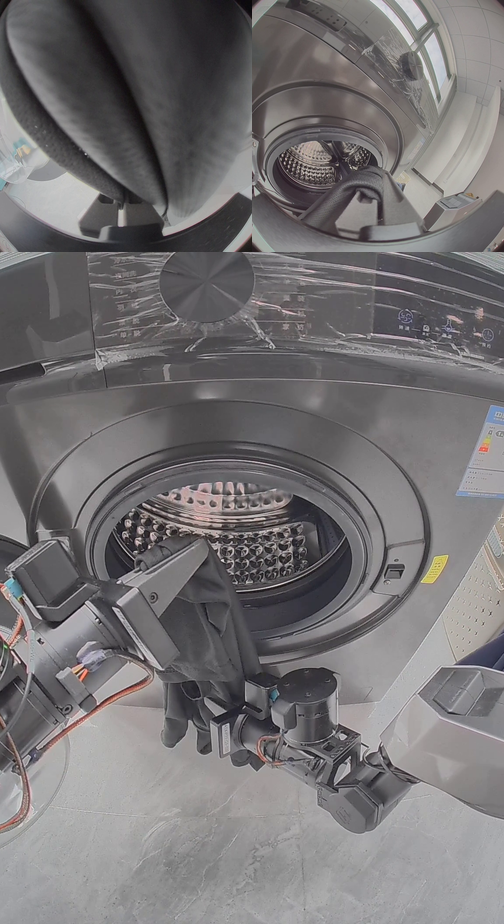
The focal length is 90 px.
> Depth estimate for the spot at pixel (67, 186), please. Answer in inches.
The depth is 17.8 in.
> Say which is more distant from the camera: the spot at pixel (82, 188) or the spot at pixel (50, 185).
Looks like the spot at pixel (50, 185).
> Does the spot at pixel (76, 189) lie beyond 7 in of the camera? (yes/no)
Yes
